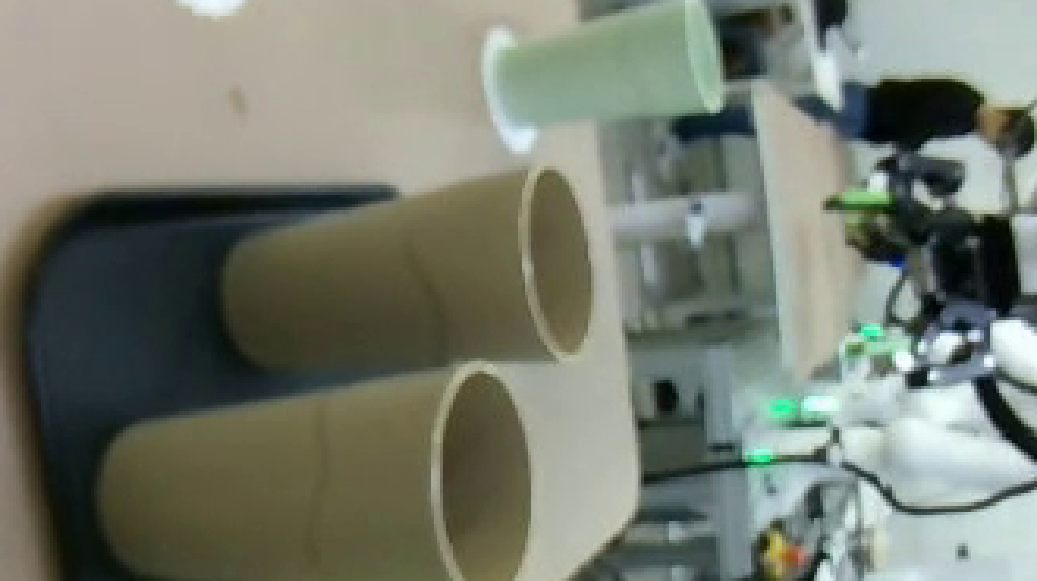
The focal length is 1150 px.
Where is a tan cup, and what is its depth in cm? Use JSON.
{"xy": [472, 268], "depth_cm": 45.1}
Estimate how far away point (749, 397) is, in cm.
242.5
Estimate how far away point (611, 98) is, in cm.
79.8
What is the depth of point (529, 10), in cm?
92.1
